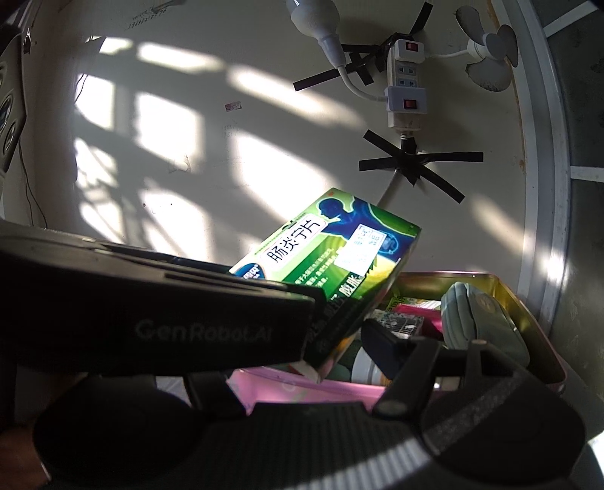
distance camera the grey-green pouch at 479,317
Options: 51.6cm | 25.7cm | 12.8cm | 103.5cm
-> 25.7cm
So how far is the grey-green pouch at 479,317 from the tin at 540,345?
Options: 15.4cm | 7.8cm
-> 7.8cm
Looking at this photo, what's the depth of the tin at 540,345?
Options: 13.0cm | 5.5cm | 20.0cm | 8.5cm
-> 20.0cm
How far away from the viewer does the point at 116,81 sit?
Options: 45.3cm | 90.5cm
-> 45.3cm
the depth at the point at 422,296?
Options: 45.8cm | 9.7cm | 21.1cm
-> 45.8cm
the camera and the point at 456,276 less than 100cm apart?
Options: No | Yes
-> Yes
